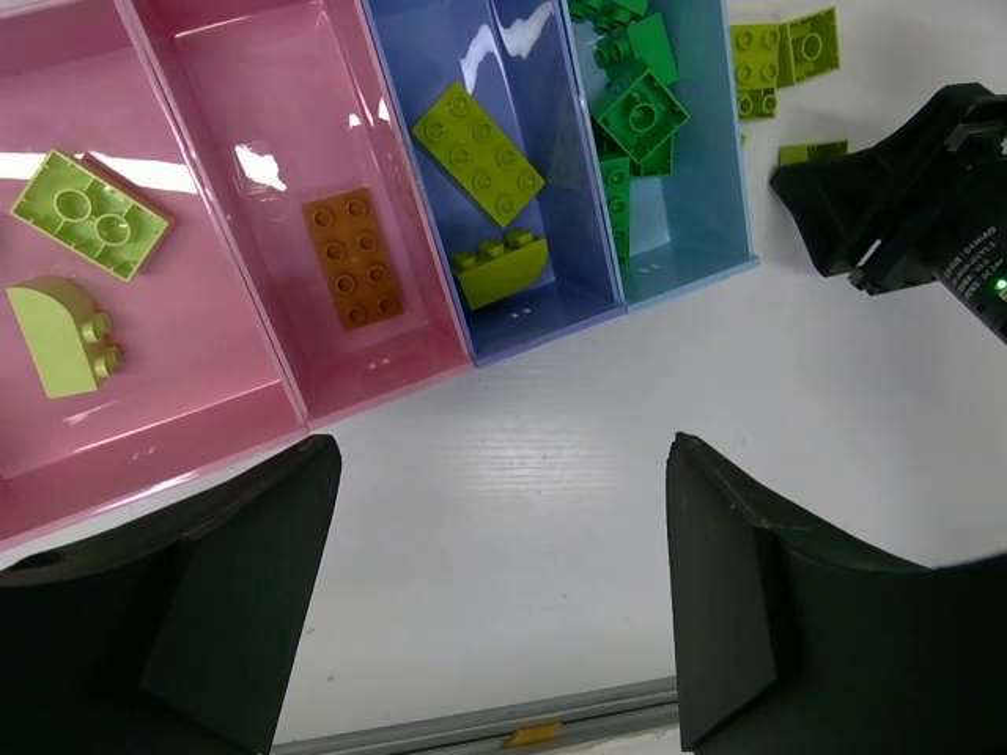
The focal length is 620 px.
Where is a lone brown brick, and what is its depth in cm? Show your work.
Location: (346, 258)
Edges: (333, 197), (375, 323)
Size in pixels = √((375 − 333)² + (323 − 197)²) = 133 px
Actual size ≈ 6.3 cm
Distance from the camera = focal length × actual size / size in pixels = 620 × 6.3 / 133 = 29.4 cm
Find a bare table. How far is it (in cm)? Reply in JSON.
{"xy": [535, 474], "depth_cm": 38.1}
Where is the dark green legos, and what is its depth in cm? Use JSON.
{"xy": [644, 110], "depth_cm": 28.8}
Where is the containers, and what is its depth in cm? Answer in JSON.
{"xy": [221, 95], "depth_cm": 26.8}
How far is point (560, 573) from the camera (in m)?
0.41
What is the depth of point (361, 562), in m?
0.36
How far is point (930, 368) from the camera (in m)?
0.46
